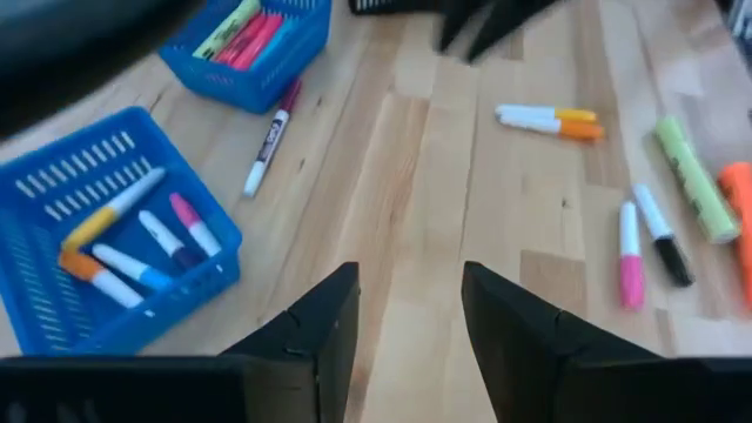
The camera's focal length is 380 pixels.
A gripper heading camera-right to come level with the green marker at column 717, row 219 halts here. Which error is this, overshot or stopped short?
A) overshot B) stopped short
B)
If I rotate the picture 90 degrees clockwise, is the gripper below or above the pink marker at column 632, row 280?
A) below B) above
B)
If the pink marker at column 632, row 280 were removed, would the number of items to the right of the gripper, from the camera's view, go down?
A) yes B) no
A)
If the items were listed from top to bottom as they appear in the image, would the orange-tipped marker at column 734, row 178 come after the pink marker at column 632, row 280?
A) no B) yes
A)
